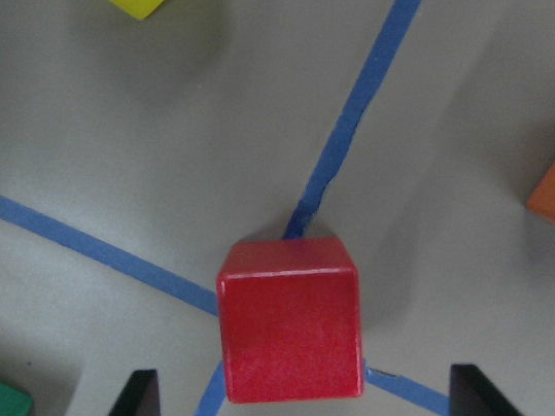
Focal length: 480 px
Input: Range to pixel 155,318?
Output: It's about 22.0 cm away.
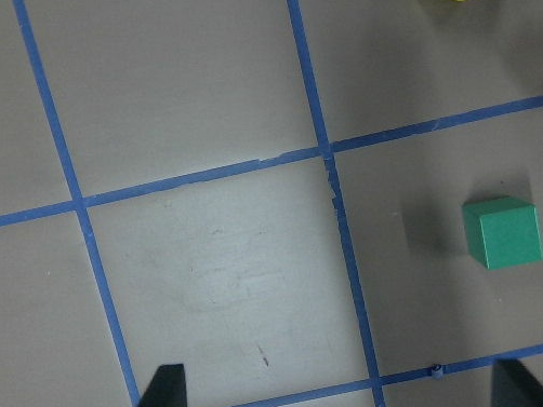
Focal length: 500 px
Input: Range to pixel 310,205?
Output: It's about 47.3 cm away.
